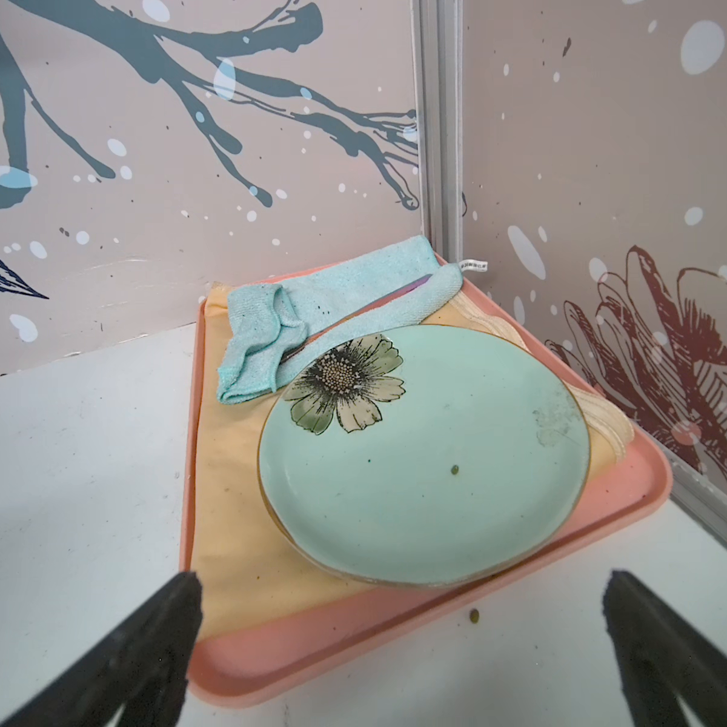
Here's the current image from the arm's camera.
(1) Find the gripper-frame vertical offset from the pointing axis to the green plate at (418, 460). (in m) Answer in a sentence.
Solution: You'd move 0.074 meters down.
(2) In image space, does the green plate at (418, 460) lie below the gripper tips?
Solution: No.
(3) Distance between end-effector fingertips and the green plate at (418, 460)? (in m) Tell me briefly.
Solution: 0.153 meters away.
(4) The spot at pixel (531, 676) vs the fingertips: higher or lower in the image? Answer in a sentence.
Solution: The spot at pixel (531, 676) is lower in the image.
